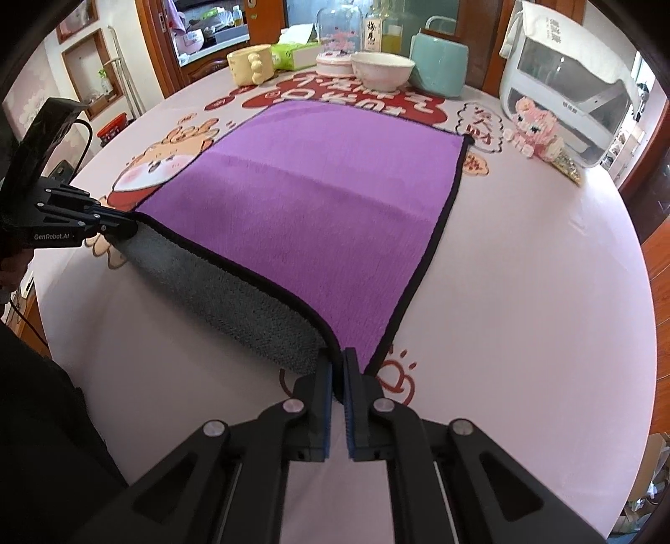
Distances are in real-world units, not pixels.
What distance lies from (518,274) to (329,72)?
48.9 centimetres

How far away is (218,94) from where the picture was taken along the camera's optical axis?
379 millimetres

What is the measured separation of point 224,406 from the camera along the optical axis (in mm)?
142

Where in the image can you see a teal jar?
(437, 62)

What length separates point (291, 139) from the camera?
257 millimetres

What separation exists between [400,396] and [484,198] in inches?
8.21

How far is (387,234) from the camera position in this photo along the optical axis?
0.194m

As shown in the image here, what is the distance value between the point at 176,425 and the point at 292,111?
0.383 meters

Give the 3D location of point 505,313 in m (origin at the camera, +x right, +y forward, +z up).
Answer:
(0.131, 0.166, -0.020)

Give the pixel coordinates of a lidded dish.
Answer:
(333,62)

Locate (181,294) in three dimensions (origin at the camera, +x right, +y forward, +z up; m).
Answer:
(-0.112, 0.162, -0.005)

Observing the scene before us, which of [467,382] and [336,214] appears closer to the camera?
[467,382]

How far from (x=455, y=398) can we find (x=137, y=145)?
1.936 ft

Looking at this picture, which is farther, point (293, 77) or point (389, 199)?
point (293, 77)

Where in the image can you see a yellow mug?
(251, 62)

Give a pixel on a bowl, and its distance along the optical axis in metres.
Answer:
(381, 71), 0.292 metres

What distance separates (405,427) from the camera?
0.210ft

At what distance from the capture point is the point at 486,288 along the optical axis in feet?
0.575

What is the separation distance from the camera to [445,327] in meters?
0.163

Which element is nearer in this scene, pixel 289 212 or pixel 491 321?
pixel 491 321

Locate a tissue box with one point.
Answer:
[295, 54]

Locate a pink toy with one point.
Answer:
(534, 129)

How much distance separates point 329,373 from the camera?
9.9cm
